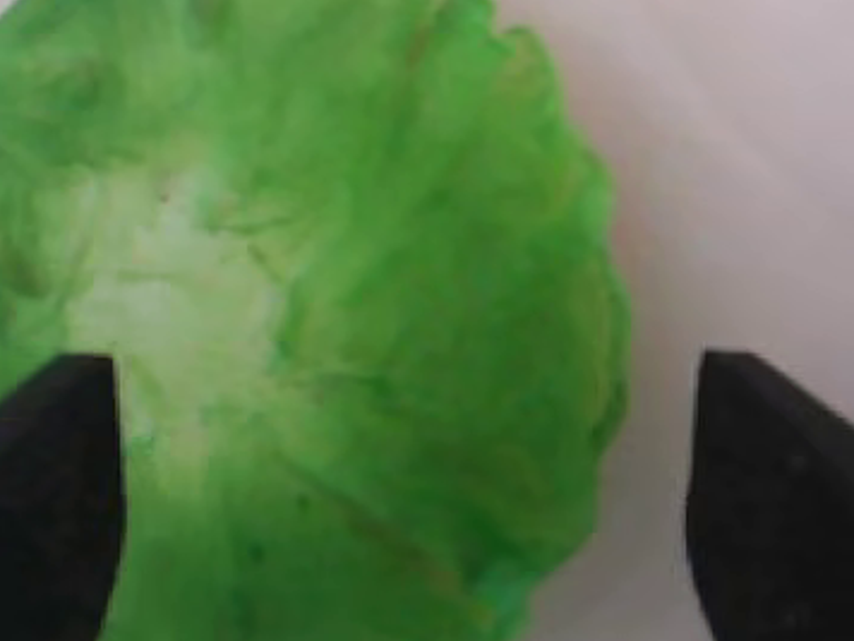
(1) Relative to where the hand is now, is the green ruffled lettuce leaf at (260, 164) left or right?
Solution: Left
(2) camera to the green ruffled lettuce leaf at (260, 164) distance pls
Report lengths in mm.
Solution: 161 mm
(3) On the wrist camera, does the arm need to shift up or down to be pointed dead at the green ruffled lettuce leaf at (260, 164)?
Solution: Up
